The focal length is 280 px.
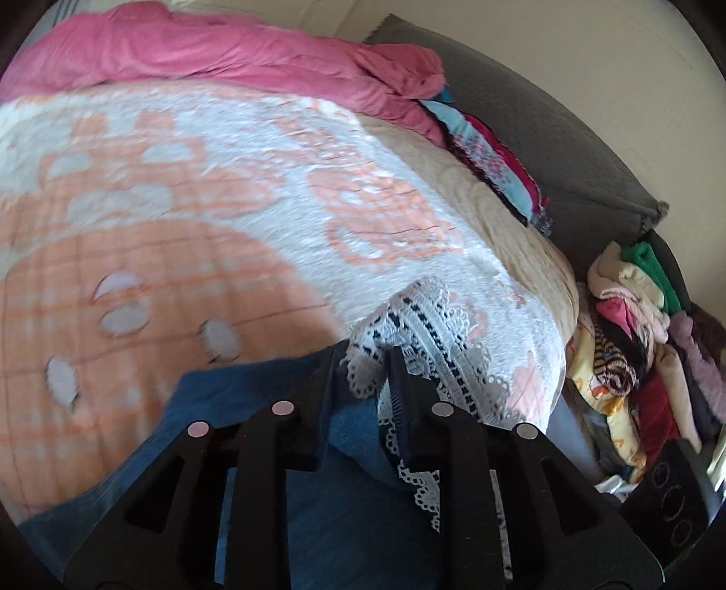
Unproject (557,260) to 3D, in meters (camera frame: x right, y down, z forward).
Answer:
(0.670, -0.100, 0.793)

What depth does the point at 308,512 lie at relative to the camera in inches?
4.16

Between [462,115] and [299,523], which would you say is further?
[462,115]

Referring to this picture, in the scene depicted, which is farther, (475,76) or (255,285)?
(475,76)

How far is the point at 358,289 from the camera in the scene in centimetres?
24.5

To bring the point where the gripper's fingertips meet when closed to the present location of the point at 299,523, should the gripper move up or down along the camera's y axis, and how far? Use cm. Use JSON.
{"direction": "down", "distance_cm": 8.2}

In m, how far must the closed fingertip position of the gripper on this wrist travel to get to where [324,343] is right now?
0.071

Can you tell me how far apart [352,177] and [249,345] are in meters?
0.291

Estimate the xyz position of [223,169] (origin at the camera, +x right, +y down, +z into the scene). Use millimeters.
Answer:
(-151, -129, 254)

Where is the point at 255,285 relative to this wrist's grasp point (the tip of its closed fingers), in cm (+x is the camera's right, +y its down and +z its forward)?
(-7.9, -3.7, 6.5)

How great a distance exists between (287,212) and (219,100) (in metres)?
0.340

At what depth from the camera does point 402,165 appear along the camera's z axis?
1.715ft

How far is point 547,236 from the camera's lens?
0.997 metres

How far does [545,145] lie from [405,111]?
0.744m

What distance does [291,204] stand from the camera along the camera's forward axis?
0.893 feet

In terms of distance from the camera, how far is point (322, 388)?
0.074 m

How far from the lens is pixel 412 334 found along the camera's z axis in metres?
0.102

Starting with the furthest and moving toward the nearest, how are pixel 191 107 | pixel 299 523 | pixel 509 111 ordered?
1. pixel 509 111
2. pixel 191 107
3. pixel 299 523

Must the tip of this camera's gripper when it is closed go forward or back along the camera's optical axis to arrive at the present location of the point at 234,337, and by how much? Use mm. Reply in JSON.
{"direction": "forward", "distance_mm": 33}

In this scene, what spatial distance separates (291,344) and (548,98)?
1660 millimetres

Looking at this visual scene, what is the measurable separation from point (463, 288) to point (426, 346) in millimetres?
250

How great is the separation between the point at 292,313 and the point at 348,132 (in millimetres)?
466

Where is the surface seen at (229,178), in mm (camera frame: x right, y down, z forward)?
(-139, -115, 251)

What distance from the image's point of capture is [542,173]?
104.1cm

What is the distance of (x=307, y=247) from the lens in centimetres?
24.6

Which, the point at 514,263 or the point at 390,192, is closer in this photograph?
the point at 390,192

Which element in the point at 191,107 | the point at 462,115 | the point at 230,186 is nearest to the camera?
the point at 230,186
